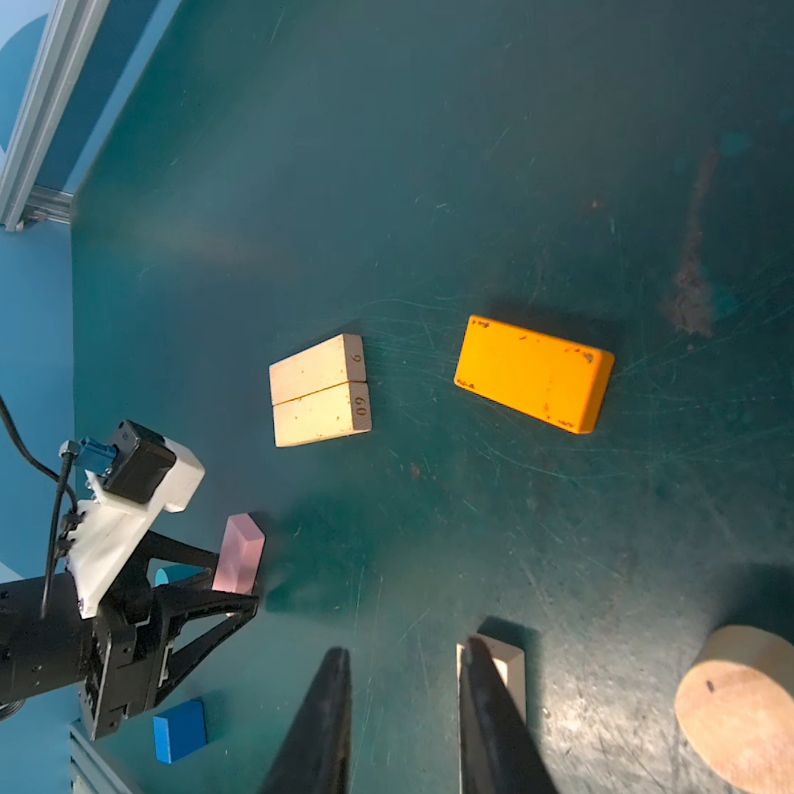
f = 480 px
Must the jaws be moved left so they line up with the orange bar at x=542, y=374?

no

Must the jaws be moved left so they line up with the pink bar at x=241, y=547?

yes

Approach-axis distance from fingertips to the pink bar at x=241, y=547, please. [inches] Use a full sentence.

In the gripper's forward direction, the gap from the tips to the pink bar at x=241, y=547 measures 7.5 in.

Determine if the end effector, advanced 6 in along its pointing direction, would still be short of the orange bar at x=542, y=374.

no

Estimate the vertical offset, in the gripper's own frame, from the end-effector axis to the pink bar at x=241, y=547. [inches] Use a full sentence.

In the gripper's own frame, the vertical correction needed to align with the pink bar at x=241, y=547 is 5.9 in down.

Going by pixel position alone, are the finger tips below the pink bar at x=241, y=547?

Yes.

